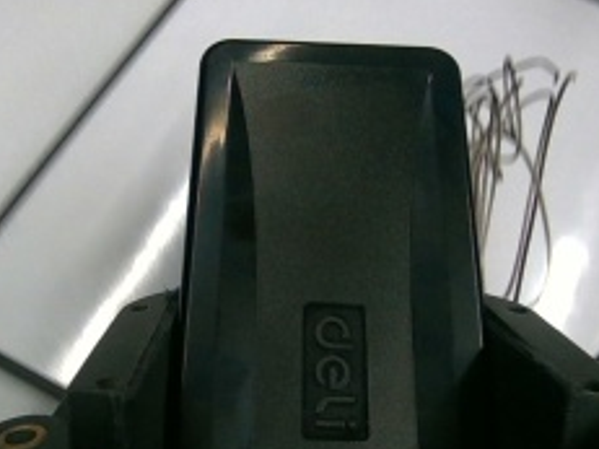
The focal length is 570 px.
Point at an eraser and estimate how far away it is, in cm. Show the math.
Pixel: (333, 310)
Edge pixels: (182, 325), (481, 325)
Span in pixels = 481 - 182 = 299 px
Physical span ≈ 4.2 cm
Depth = focal length * physical span / span in pixels = 570 * 4.2 / 299 = 8.0 cm
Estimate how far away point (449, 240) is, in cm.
8.4
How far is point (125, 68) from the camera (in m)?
0.178
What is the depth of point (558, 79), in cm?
18.6
